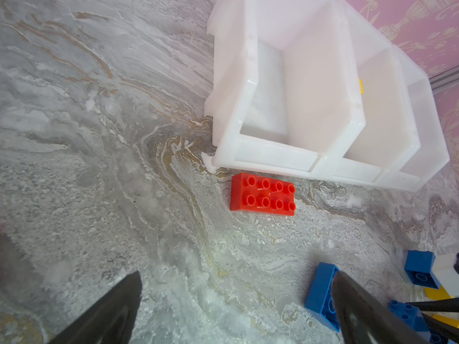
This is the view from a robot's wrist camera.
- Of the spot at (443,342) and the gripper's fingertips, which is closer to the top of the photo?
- The gripper's fingertips
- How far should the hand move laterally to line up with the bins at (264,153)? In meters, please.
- Right by 0.026 m
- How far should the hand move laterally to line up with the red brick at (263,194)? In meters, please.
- Right by 0.027 m
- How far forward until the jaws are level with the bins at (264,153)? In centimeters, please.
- 9.5 cm
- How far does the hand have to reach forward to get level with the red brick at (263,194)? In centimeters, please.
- 9.7 cm
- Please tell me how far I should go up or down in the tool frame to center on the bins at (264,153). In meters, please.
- Up by 0.024 m
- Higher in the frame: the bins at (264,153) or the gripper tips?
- The bins at (264,153)
